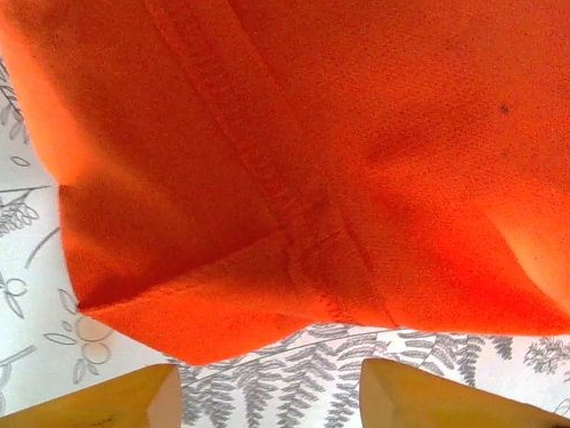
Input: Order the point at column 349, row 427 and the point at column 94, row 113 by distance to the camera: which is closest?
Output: point at column 94, row 113
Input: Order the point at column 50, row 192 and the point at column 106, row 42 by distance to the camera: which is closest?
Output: point at column 106, row 42
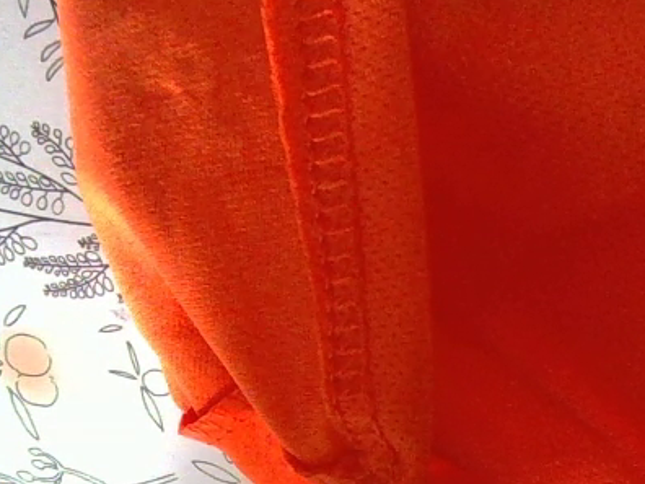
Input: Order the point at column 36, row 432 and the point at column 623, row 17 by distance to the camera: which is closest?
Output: point at column 623, row 17
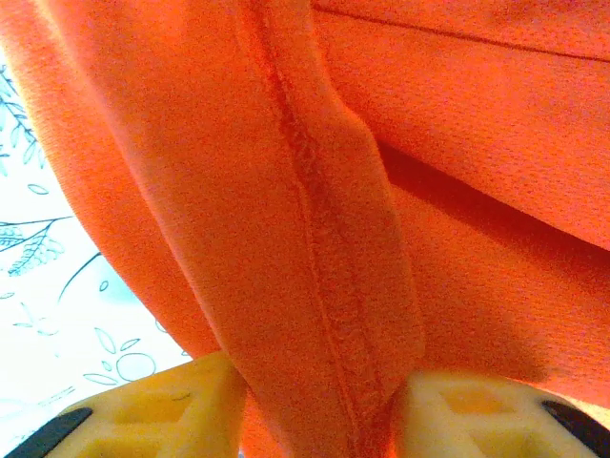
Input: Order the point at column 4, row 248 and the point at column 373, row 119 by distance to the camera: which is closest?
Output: point at column 373, row 119
